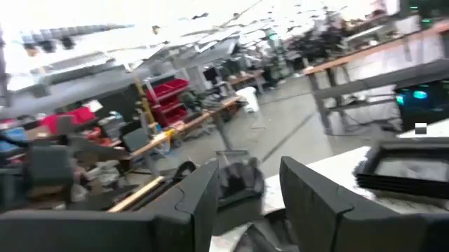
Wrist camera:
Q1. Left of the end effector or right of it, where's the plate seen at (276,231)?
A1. Easy: right.

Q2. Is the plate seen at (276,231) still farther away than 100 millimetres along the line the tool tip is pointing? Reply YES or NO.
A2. NO.

